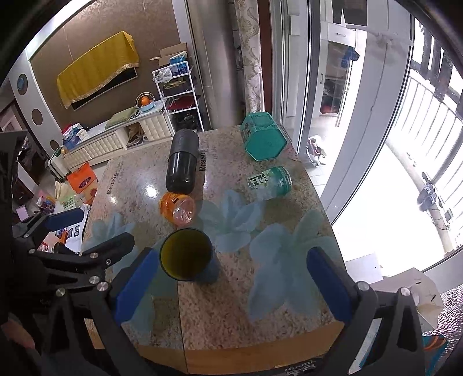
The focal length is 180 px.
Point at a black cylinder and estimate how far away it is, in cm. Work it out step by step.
Pixel: (184, 153)
Edge pixels: (168, 159), (197, 162)
Size in pixels = sqrt((197 - 168)^2 + (162 - 159)^2) = 29 px
Real size ≈ 7.0 cm
Depth = focal length * real size / size in pixels = 180 * 7.0 / 29 = 43.4 cm
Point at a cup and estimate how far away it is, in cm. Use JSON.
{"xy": [187, 255], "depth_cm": 27.3}
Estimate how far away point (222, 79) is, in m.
1.317
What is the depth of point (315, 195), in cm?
38.1
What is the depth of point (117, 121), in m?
1.465
